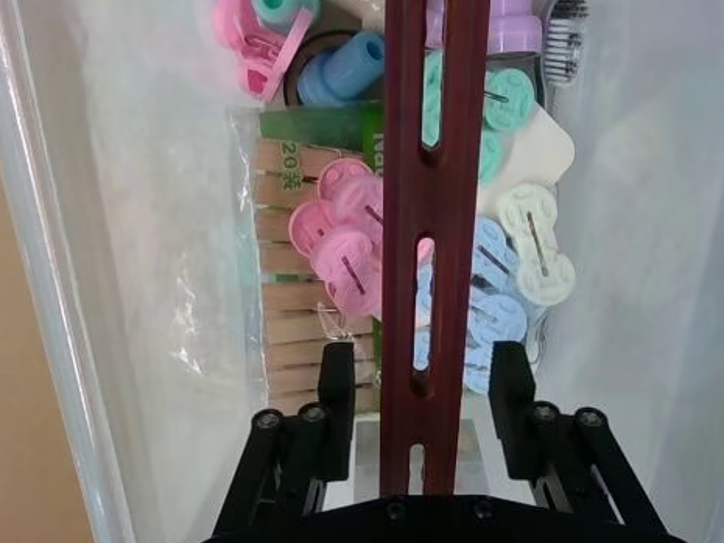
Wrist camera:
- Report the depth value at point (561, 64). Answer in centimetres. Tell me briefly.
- Point (561, 64) has a depth from the camera of 25.5 centimetres.
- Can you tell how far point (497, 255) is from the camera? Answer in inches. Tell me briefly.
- Seen from the camera, point (497, 255) lies at a depth of 10.5 inches.
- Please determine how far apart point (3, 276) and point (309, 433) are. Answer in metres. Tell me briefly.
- A straight line from point (3, 276) to point (309, 433) would be 0.298 metres long.
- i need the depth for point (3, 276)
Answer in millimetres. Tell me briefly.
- Seen from the camera, point (3, 276) lies at a depth of 367 millimetres.
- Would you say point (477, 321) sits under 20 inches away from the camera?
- Yes.
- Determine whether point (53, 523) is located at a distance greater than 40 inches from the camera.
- No.
